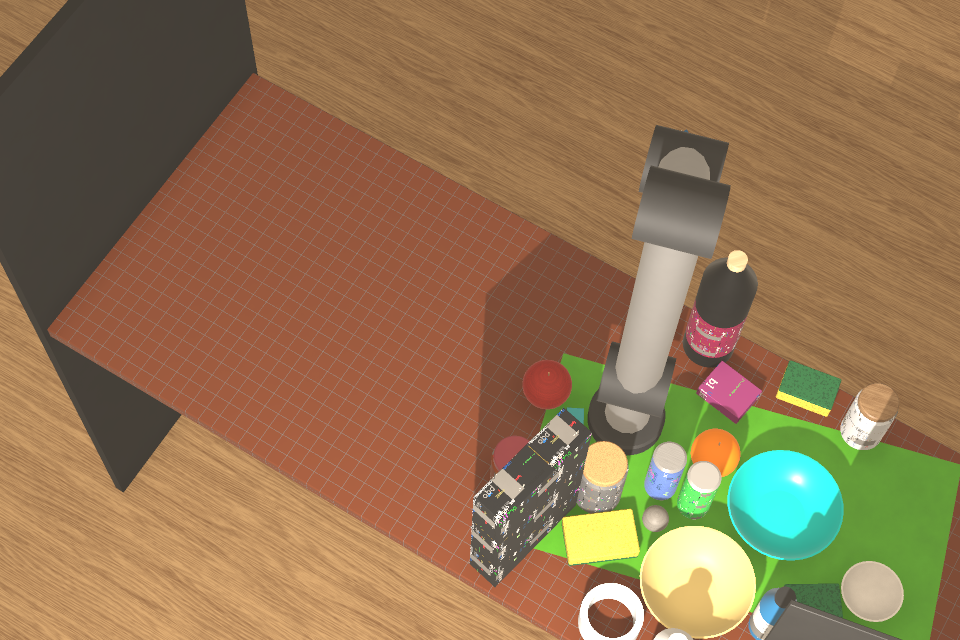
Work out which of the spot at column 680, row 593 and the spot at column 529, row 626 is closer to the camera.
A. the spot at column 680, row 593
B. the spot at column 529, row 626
A.

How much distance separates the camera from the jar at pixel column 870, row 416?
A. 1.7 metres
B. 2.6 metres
B.

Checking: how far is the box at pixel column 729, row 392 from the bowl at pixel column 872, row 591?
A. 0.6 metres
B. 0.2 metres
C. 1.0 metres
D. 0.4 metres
D.

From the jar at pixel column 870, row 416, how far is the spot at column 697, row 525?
0.3 metres

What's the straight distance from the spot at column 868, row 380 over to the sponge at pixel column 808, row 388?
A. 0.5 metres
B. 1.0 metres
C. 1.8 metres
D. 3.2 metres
B.

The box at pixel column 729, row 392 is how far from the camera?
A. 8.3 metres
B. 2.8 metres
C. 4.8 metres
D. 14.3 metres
B.

